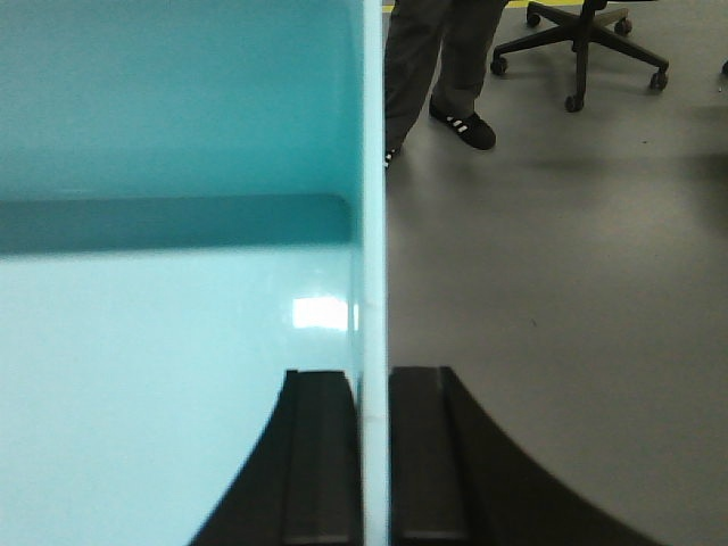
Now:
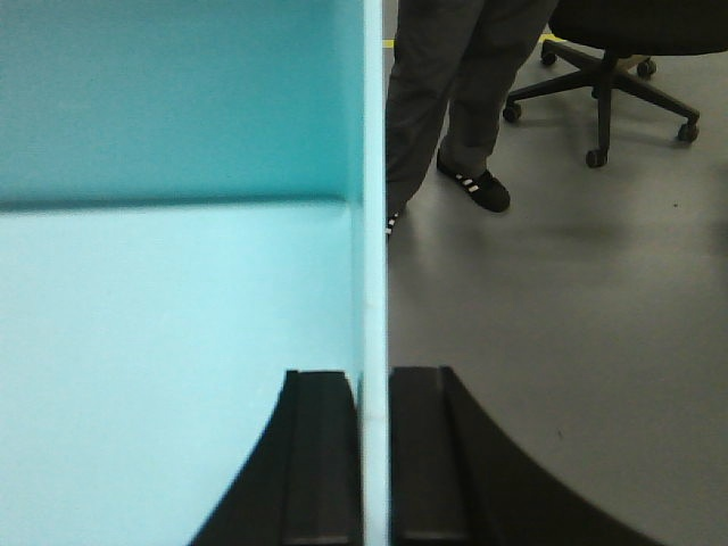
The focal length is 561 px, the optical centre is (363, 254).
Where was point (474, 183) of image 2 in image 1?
[463, 124]
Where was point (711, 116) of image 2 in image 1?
[680, 65]
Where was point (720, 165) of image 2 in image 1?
[688, 108]
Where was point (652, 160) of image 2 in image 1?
[625, 105]
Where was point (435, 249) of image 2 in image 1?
[427, 182]
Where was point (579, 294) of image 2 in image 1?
[557, 216]
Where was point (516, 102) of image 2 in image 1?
[502, 56]
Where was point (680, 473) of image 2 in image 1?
[644, 359]
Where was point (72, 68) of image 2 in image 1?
out of view
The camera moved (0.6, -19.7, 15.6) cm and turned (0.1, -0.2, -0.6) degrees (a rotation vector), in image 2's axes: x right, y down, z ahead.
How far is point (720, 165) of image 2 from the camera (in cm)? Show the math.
Same point in image 1: (688, 108)
Lens distortion: small
With the camera's turn undone = (688, 108) rotated by (-0.1, 0.2, 0.6) degrees = (692, 112)
Disparity in y = 112 - 165 = -53 px
Pixels from centre = 112 - 254 = -142 px
Depth = (focal length * move down - pixels from centre * move ahead) / disparity = (561 * (-19.7) - (-142) * 15.6) / (-53) = (-11051.7 - (-2215.2)) / (-53) = -8836.5 / (-53) = 166.7 cm
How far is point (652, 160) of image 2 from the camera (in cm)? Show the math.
Same point in image 1: (625, 105)
Lens distortion: small
With the camera's turn undone = (625, 105) rotated by (-0.1, 0.2, 0.6) degrees = (629, 109)
Disparity in y = 109 - 160 = -51 px
Pixels from centre = 109 - 254 = -145 px
Depth = (focal length * move down - pixels from centre * move ahead) / disparity = (561 * (-19.7) - (-145) * 15.6) / (-51) = (-11051.7 - (-2262)) / (-51) = -8789.7 / (-51) = 172.3 cm
